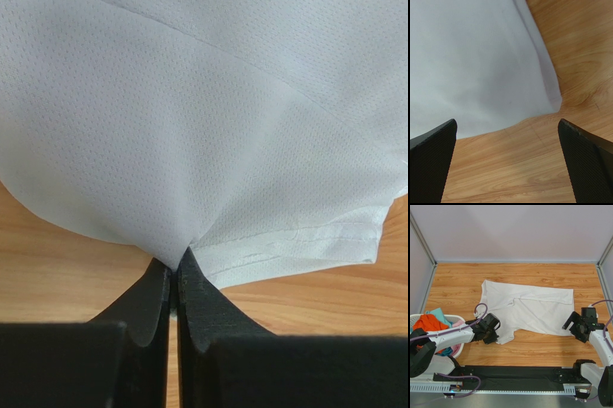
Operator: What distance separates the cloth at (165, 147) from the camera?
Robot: 127 millimeters.
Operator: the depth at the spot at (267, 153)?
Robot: 146 millimeters.
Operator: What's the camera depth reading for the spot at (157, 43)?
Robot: 111 millimeters.
